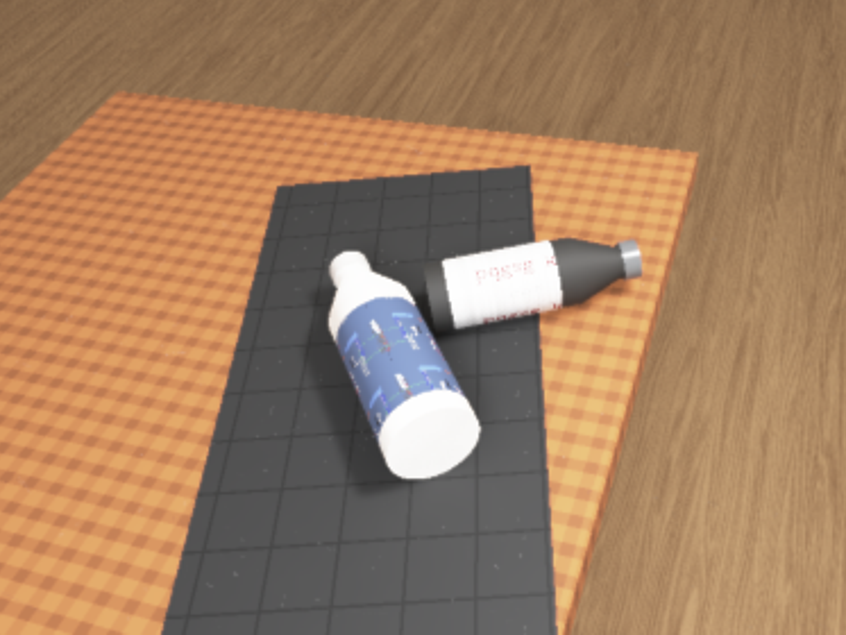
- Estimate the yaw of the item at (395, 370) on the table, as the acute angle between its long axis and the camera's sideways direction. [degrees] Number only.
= 70
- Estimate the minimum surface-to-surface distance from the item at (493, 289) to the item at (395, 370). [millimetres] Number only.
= 8
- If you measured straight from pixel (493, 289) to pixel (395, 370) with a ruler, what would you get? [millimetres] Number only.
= 111
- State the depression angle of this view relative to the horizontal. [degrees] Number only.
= 44
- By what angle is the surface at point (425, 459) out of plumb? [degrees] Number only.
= 0
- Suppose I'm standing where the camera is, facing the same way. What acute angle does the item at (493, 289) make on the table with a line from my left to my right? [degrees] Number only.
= 7
